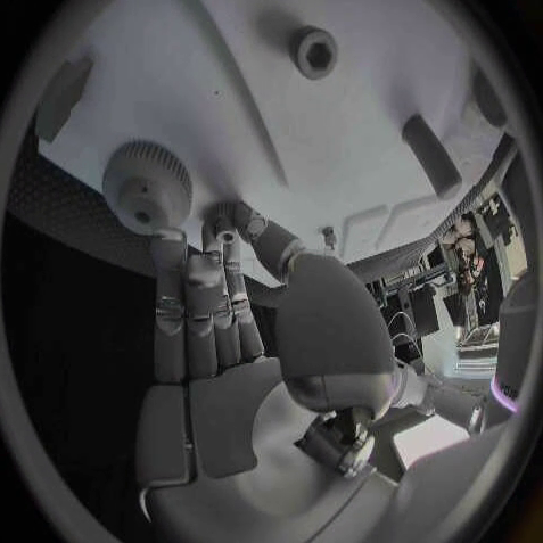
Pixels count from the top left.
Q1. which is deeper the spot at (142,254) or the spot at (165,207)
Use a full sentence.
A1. Between the spot at (142,254) and the spot at (165,207), the more distant from the lens is the spot at (142,254).

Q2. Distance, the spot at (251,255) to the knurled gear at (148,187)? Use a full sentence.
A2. Taking depth into account, the spot at (251,255) and the knurled gear at (148,187) are 139 mm apart.

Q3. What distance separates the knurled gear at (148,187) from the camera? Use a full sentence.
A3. From the lens, the knurled gear at (148,187) is about 59 mm away.

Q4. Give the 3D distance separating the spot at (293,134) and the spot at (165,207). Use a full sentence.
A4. The segment joining the spot at (293,134) and the spot at (165,207) has a length of 75 mm.

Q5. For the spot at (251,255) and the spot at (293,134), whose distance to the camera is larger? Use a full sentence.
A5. Depth comparison of the spot at (251,255) and the spot at (293,134): the farther is the spot at (251,255).

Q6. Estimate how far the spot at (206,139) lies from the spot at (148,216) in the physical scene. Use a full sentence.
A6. Taking depth into account, the spot at (148,216) and the spot at (206,139) are 50 mm apart.

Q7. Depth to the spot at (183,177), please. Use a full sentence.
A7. In this image, the depth of the spot at (183,177) is roughly 72 mm.

